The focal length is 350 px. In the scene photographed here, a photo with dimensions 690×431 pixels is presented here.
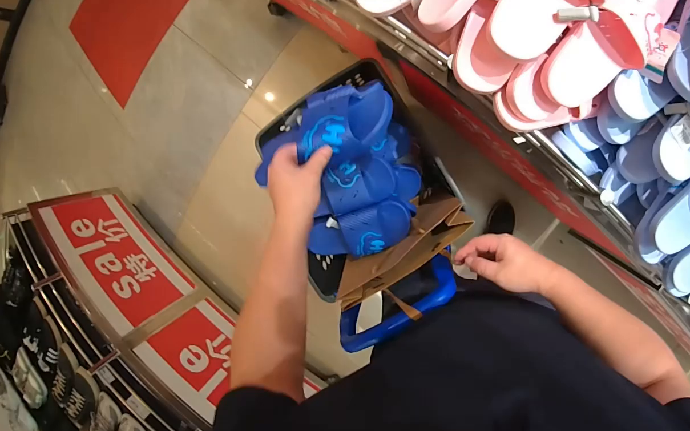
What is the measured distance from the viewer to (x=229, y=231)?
1.63 m

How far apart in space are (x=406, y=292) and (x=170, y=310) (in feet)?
3.49

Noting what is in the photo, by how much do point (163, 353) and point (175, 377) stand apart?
13.3cm

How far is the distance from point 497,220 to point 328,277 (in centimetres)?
74.7

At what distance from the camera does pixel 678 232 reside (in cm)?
32.8

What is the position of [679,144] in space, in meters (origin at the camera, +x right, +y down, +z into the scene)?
(0.431, -0.099, 0.299)

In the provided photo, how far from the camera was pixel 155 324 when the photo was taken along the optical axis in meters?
1.14

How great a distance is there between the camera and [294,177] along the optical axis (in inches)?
18.24

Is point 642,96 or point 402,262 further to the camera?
point 402,262

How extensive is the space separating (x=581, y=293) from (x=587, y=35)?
32.4 centimetres

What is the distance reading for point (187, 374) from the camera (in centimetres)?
102.4

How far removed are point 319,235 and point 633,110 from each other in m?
0.65

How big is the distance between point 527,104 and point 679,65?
0.724 feet

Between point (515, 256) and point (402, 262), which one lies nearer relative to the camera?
point (515, 256)

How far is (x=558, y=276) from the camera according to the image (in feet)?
1.24

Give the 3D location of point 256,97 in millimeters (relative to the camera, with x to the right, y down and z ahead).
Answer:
(-403, -500, 1443)

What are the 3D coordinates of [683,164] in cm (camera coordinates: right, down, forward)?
(43.5, -7.2, 29.7)

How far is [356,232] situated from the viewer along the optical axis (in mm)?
712

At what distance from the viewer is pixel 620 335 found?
0.979 ft

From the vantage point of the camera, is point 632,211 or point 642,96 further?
point 632,211

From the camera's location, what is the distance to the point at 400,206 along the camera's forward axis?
700 mm
